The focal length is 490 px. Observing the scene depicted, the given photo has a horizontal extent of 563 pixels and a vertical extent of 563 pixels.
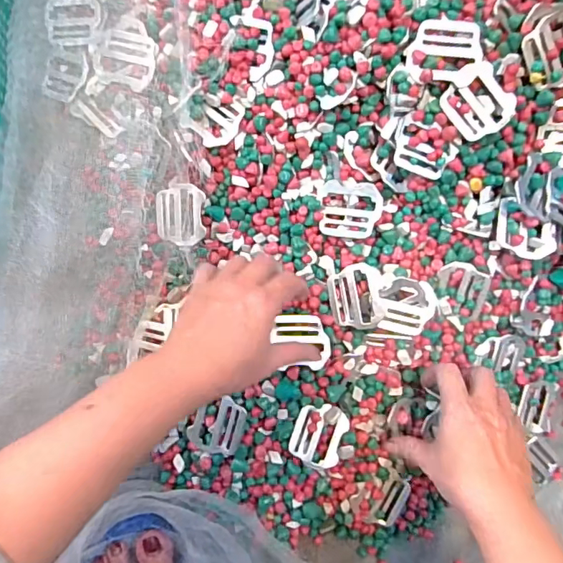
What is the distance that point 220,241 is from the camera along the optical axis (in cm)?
45.5

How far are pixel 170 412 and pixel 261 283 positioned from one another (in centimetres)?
11.3

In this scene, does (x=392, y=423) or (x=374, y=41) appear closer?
(x=374, y=41)

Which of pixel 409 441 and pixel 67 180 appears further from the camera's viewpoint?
pixel 409 441

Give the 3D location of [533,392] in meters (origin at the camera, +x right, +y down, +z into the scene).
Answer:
(0.252, 0.111, 0.490)

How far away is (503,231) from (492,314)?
0.276 ft

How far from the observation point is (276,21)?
41.4 cm

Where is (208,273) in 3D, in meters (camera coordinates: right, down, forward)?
(-0.058, -0.007, 0.383)

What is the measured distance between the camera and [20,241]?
35.8cm

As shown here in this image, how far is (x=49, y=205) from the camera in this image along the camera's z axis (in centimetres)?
35.9

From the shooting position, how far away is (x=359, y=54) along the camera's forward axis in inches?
15.55

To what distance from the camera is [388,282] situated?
437 mm

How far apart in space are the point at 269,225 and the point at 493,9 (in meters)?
0.254

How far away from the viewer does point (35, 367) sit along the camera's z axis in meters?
0.366

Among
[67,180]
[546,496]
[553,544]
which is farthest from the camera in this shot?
[546,496]

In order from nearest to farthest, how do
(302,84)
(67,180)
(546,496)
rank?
(67,180) < (302,84) < (546,496)

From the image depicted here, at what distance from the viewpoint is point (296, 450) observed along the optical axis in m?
0.441

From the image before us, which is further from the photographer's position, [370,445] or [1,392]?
[370,445]

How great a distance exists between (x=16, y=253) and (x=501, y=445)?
391 millimetres

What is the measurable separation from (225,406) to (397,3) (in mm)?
368

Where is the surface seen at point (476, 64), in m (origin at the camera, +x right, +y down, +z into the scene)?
(0.156, -0.174, 0.390)

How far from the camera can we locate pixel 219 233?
45.2 centimetres

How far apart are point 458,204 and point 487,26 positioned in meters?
0.145
